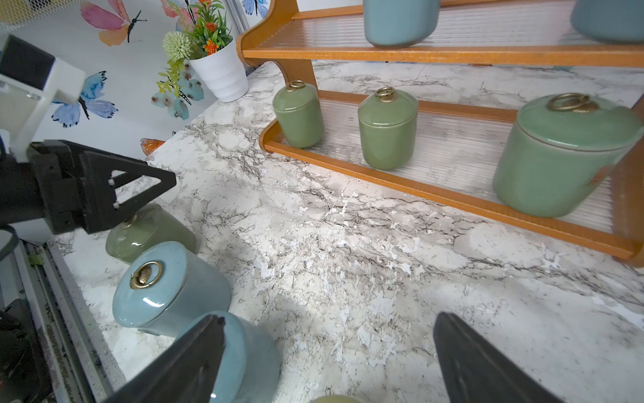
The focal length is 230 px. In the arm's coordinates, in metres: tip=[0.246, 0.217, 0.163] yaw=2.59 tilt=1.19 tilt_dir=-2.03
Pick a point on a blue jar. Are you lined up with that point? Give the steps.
Blue jar: pixel (401, 21)
Where the gripper would land, going straight down: (365, 374)
Offset right in the picture ≈ 0.073 m
Offset up in the picture ≈ 0.229 m
Picture right, in the arm's axes = (cos(yaw), sin(yaw)) = (cos(2.59), sin(2.59)) = (-0.852, 0.524)
Picture up, in the arm's axes = (-sin(yaw), cos(yaw)) = (-0.524, -0.852)
Move = offset right × picture right + offset up × picture up = 0.073 × (-0.852, 0.524) + 0.229 × (-0.524, -0.852) = (-0.182, -0.157) m
New position = tip + move = (0.246, 0.217) + (-0.182, -0.157) = (0.064, 0.060) m
Distance to move = √((-0.182)² + (-0.157)²) = 0.240 m
Lined up (within 0.02 m)? 0.240 ≥ 0.02, so no
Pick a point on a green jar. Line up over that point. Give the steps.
Green jar: pixel (387, 112)
Where the gripper would land, going straight down: (365, 374)
Offset right in the picture ≈ 0.059 m
Offset up in the picture ≈ 0.227 m
Picture right, in the arm's axes = (cos(yaw), sin(yaw)) = (cos(2.59), sin(2.59)) = (-0.852, 0.524)
Picture up, in the arm's axes = (-sin(yaw), cos(yaw)) = (-0.524, -0.852)
Move = offset right × picture right + offset up × picture up = 0.059 × (-0.852, 0.524) + 0.227 × (-0.524, -0.852) = (-0.169, -0.162) m
New position = tip + move = (0.246, 0.217) + (-0.169, -0.162) = (0.077, 0.055) m
Distance to move = √((-0.169)² + (-0.162)²) = 0.234 m
Already lined up (within 0.02 m)? 0.234 ≥ 0.02, so no
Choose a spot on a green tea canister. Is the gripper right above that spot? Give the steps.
Green tea canister: pixel (296, 101)
Where the gripper would land, going straight down: (365, 374)
Offset right in the picture ≈ -0.062 m
Offset up in the picture ≈ 0.303 m
Picture right, in the arm's axes = (cos(yaw), sin(yaw)) = (cos(2.59), sin(2.59)) = (-0.852, 0.524)
Picture up, in the arm's axes = (-sin(yaw), cos(yaw)) = (-0.524, -0.852)
Move = offset right × picture right + offset up × picture up = -0.062 × (-0.852, 0.524) + 0.303 × (-0.524, -0.852) = (-0.106, -0.291) m
New position = tip + move = (0.246, 0.217) + (-0.106, -0.291) = (0.140, -0.074) m
Distance to move = √((-0.106)² + (-0.291)²) = 0.310 m
Lined up (within 0.02 m)? 0.310 ≥ 0.02, so no
